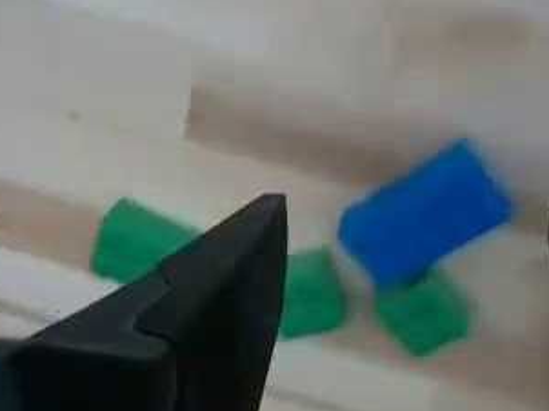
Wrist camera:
Suppose the picture is drawn on a screen starting at its bottom row. Which shows up first, the green block at pixel x=420, y=308 or the blue block at pixel x=446, y=204?
Answer: the green block
If the photo were rotated 90 degrees clockwise, which would be further left: the blue block at pixel x=446, y=204 or the green block at pixel x=420, y=308?
Answer: the green block
